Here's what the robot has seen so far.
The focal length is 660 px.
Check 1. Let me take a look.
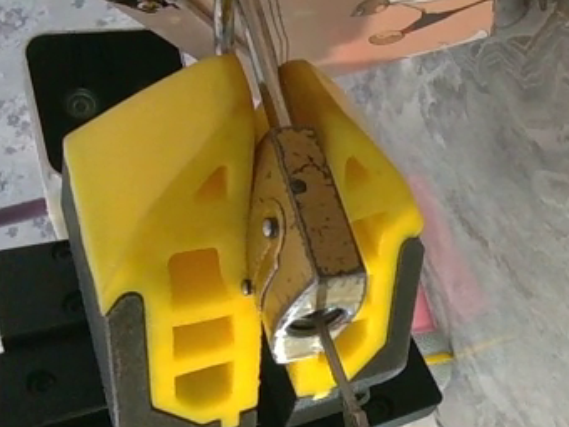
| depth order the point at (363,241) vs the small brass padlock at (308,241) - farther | the point at (363,241) |
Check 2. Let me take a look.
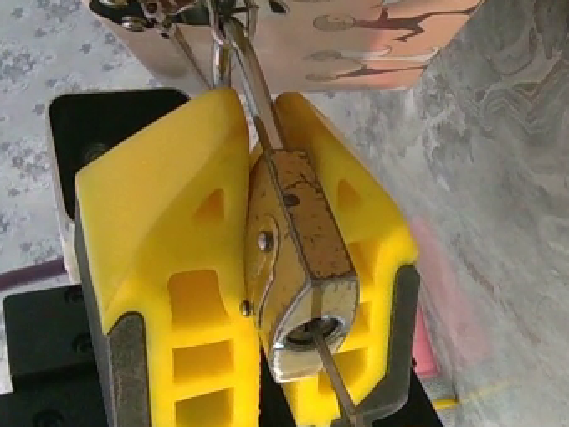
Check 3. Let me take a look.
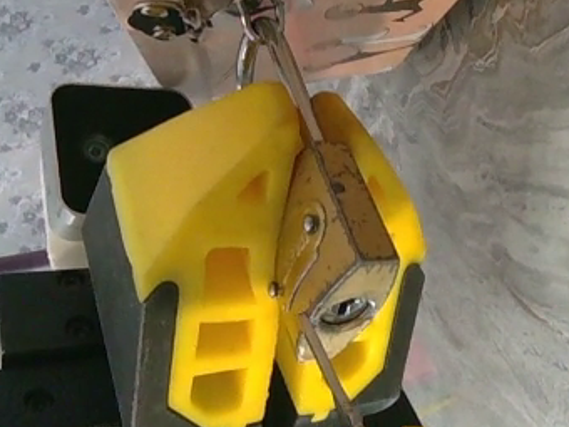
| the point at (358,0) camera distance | 14.6 cm |
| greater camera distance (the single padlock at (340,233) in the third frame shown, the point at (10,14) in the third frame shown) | the point at (10,14) in the third frame shown |
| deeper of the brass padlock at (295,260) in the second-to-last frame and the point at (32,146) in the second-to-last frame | the point at (32,146) in the second-to-last frame |
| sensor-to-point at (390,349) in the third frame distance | 12.9 cm |
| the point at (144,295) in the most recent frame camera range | 10.4 cm |
